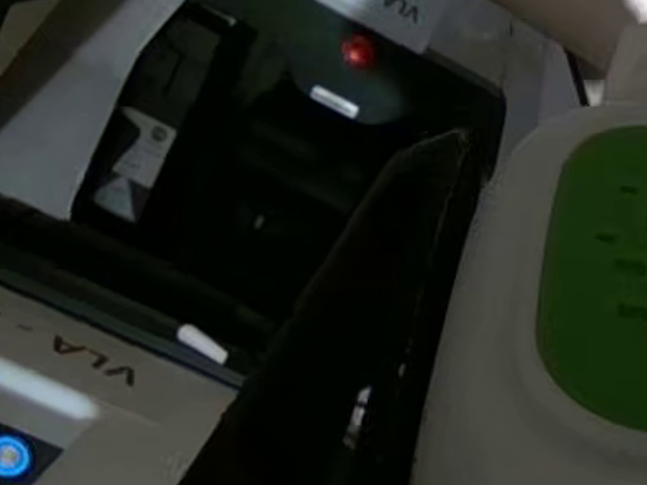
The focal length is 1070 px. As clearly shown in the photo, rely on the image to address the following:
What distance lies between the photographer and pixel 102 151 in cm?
100.7

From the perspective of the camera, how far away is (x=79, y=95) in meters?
0.954

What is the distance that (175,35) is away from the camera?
38.57 inches

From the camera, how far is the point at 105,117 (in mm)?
959

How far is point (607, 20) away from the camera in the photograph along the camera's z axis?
1.305 ft

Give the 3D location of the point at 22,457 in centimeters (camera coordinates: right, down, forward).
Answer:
(-8.9, 6.7, 37.6)

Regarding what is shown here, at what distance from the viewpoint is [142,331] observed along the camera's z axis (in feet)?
1.388

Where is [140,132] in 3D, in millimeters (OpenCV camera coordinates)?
(-148, -96, 1003)

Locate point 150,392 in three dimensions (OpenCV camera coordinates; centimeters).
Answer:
(-5.3, 4.9, 38.6)

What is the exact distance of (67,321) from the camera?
419 millimetres

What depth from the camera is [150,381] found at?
0.393 metres

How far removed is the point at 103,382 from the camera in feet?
1.261
